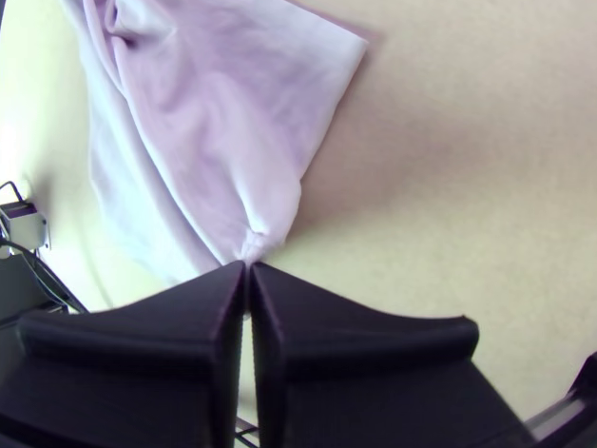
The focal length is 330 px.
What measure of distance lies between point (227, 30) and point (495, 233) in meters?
0.201

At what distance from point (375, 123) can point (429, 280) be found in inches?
3.88

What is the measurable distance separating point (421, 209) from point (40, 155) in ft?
1.492

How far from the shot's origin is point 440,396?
0.126 feet

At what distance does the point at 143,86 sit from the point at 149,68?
1.4 cm

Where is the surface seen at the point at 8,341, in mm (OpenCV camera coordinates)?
(-1222, 585, 937)

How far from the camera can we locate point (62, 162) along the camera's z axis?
31.2 centimetres

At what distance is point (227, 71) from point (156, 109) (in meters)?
0.050

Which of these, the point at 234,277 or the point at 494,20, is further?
the point at 494,20

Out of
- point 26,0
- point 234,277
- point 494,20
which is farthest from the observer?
point 26,0

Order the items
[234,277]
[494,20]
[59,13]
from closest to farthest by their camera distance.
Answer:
1. [234,277]
2. [494,20]
3. [59,13]

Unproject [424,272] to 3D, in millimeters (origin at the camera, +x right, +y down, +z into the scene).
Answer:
(77, 31, 187)

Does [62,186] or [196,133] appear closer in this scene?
[196,133]

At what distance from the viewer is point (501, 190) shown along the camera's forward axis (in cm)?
15.8

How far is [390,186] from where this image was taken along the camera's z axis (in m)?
0.183

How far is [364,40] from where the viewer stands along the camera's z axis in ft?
0.535

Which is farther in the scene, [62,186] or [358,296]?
[62,186]

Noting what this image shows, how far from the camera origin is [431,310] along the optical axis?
0.191m

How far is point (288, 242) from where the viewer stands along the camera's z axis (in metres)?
0.218

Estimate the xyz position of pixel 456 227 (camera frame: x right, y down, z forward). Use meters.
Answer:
(0.092, 0.004, 0.173)

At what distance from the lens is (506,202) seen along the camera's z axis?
0.519 feet

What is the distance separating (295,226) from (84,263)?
0.959 feet

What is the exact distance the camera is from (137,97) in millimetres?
177
